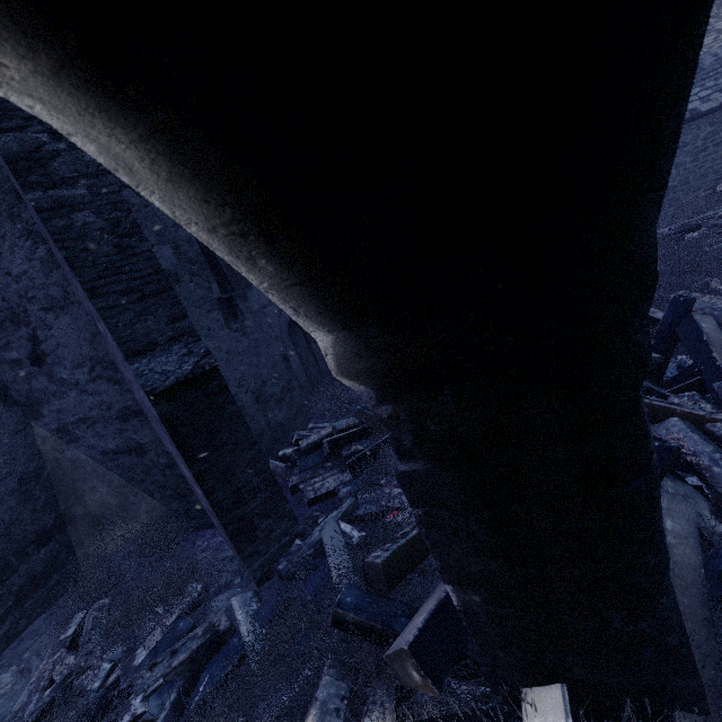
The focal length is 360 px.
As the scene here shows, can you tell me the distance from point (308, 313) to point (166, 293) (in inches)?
108

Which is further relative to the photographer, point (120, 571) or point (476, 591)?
point (120, 571)

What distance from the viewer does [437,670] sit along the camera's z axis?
67.3 inches

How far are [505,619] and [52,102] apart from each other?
203cm

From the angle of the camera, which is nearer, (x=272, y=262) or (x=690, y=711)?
(x=272, y=262)

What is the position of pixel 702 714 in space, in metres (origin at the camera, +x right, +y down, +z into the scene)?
(1.36, 1.40, 1.43)

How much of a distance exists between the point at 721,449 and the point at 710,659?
1503 millimetres

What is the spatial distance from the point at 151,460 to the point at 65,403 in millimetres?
1319

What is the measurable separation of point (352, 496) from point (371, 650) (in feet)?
6.75

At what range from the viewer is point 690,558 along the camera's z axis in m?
1.83

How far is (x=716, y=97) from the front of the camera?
11742 millimetres

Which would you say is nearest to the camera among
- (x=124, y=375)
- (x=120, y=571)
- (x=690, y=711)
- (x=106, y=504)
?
(x=690, y=711)

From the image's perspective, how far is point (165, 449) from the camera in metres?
4.53

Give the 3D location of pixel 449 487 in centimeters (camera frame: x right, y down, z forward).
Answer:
(33, 48, 135)

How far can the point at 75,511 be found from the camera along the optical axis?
16.5 ft

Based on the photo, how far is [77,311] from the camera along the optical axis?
4.11 metres

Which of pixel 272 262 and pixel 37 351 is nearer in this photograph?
pixel 272 262

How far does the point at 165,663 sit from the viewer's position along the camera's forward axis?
2805 millimetres

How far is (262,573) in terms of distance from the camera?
11.2 ft

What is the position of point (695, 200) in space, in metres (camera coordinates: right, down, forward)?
(10.26, -4.93, 11.08)

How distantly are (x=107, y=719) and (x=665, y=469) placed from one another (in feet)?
13.5

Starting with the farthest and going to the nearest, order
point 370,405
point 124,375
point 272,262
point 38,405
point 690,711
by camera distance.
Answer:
point 38,405
point 124,375
point 690,711
point 370,405
point 272,262

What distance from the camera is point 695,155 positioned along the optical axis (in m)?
12.3
